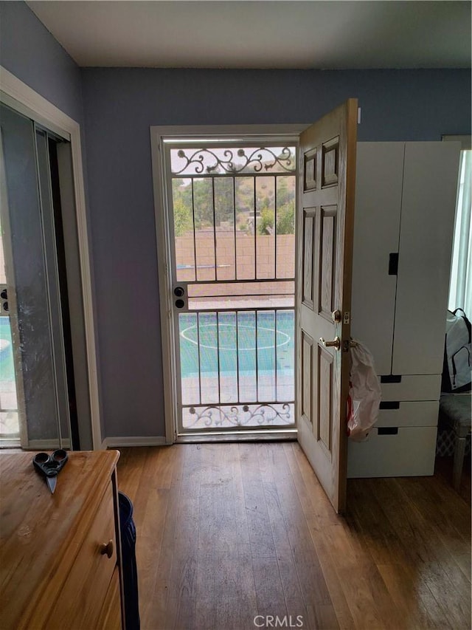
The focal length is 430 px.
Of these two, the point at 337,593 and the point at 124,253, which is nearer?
the point at 337,593

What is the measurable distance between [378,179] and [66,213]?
5.73 ft

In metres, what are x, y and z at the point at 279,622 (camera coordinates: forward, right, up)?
(1.63, 0.17, -1.17)

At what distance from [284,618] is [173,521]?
771 mm

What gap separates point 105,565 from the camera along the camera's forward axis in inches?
44.4

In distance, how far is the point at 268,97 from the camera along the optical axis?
2.67 meters

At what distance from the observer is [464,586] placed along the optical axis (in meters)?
1.78

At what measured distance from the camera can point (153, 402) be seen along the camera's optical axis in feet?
9.73

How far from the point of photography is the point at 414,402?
2480mm

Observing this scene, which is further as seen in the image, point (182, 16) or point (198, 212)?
point (198, 212)

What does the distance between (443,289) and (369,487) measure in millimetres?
1199

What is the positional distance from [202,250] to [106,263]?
2.08ft

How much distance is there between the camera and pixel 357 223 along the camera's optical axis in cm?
230

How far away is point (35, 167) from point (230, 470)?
2025 millimetres

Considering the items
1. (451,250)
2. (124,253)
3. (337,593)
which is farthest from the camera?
(124,253)

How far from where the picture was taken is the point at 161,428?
300cm

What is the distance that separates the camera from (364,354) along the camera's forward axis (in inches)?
87.4

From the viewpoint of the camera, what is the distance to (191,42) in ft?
7.32

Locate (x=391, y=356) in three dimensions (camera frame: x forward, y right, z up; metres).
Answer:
(2.44, 0.88, -0.23)

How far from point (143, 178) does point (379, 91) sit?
62.2 inches

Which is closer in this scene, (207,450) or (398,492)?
(398,492)

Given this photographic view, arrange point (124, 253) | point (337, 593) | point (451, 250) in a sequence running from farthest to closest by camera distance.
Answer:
point (124, 253), point (451, 250), point (337, 593)

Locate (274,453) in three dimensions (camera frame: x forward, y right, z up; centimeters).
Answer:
(289, 26, -93)
